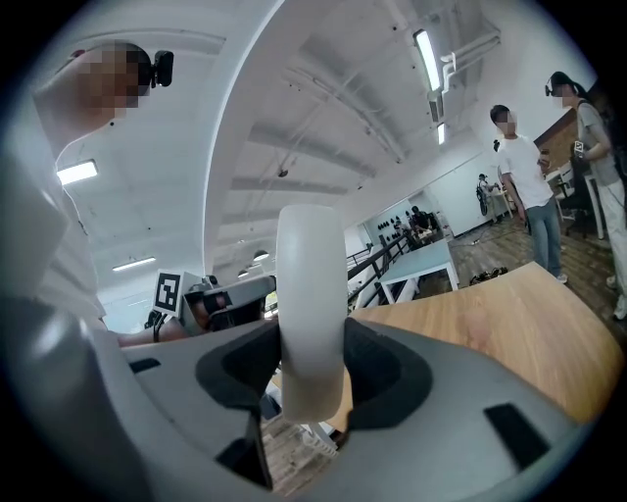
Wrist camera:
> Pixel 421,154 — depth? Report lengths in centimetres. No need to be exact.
409 centimetres
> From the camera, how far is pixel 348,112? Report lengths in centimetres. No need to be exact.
224 centimetres
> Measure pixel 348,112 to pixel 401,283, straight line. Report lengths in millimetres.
3399 millimetres
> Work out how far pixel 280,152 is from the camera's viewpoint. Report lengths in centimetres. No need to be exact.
282 centimetres
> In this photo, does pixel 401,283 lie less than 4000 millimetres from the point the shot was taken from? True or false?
True
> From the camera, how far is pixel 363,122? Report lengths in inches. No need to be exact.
91 inches
